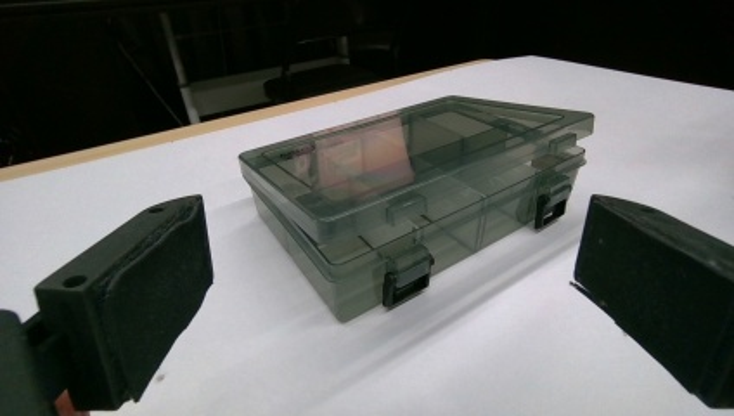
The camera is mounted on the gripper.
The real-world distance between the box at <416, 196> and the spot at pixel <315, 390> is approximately 9.7 cm.
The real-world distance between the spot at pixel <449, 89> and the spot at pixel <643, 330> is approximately 47.3 cm.
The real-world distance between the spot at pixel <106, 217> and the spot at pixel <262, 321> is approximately 17.5 cm.
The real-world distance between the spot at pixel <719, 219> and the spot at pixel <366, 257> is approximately 25.0 cm.
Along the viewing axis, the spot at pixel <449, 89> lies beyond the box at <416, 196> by 32.9 cm.
